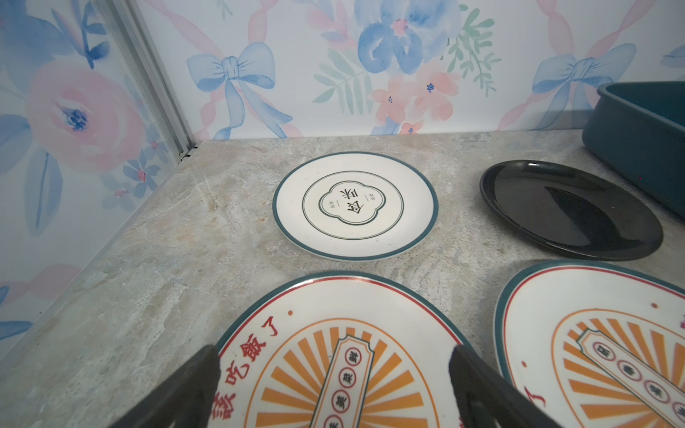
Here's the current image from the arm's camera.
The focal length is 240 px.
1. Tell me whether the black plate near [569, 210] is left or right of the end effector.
Right
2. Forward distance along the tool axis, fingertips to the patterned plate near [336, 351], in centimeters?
4.7cm
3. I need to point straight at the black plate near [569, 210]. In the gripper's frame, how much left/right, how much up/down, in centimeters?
Right: 24.9cm, down: 2.1cm
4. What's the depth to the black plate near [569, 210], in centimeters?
25.7cm
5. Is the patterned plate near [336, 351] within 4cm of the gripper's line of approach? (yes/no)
No
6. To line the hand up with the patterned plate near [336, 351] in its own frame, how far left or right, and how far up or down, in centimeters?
Left: 0.1cm, down: 6.5cm
